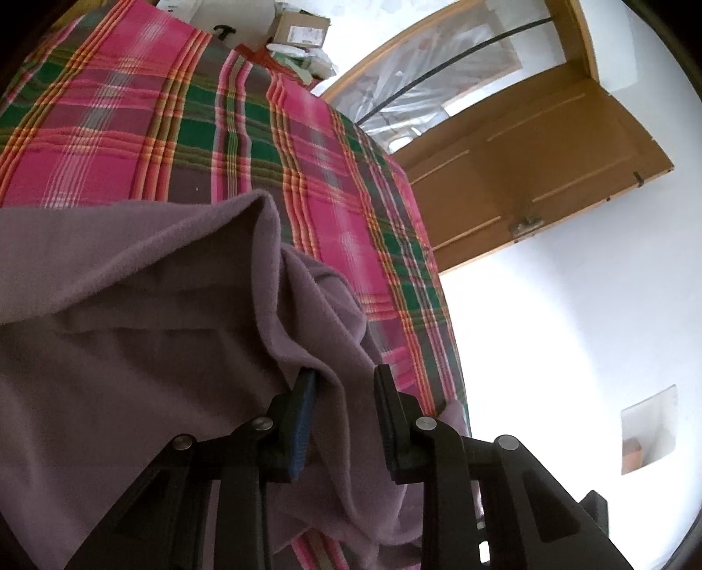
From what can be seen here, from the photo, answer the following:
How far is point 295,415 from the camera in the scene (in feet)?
0.266

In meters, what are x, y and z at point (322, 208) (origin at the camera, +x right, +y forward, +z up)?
(-0.029, 0.277, 0.099)

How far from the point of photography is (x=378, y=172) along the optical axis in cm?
43.0

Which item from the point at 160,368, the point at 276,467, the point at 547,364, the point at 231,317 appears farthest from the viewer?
the point at 547,364

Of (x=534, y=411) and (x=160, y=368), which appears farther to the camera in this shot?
(x=534, y=411)

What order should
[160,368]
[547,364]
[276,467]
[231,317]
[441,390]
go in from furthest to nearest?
1. [547,364]
2. [441,390]
3. [231,317]
4. [160,368]
5. [276,467]

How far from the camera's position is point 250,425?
0.246 feet

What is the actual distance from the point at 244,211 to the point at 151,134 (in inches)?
6.32

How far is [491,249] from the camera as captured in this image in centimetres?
116.9

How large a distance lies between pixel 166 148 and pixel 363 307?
23.6 centimetres

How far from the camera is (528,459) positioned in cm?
5.6

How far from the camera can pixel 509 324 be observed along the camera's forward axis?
127.7cm

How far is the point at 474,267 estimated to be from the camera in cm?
143.5

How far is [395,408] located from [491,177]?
151.5 cm

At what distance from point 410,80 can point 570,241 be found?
129.4cm

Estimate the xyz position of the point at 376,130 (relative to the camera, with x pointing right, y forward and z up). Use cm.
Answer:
(18.4, 159.4, 117.6)

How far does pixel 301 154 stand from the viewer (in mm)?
285

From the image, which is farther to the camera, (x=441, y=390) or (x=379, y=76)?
(x=379, y=76)

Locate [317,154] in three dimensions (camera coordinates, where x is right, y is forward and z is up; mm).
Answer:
(-41, 309, 188)

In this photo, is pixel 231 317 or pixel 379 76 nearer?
pixel 231 317

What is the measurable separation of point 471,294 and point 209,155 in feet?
4.940

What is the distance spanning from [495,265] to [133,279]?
5.116ft

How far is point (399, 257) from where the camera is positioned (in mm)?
367
